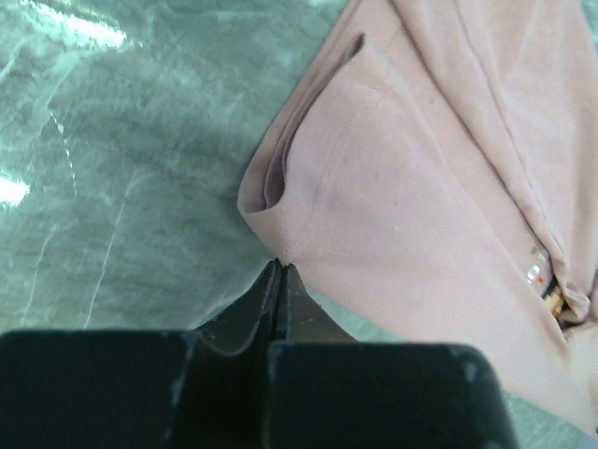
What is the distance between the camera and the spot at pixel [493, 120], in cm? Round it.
Roughly 23 centimetres.
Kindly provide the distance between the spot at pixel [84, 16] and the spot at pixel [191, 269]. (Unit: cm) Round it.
Roughly 11 centimetres.
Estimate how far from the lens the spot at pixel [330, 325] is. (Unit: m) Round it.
Roughly 0.08 metres.
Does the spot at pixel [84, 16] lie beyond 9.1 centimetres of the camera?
Yes.
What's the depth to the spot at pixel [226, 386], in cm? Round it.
Roughly 5 centimetres.
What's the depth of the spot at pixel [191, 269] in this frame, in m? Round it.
Roughly 0.18 metres.
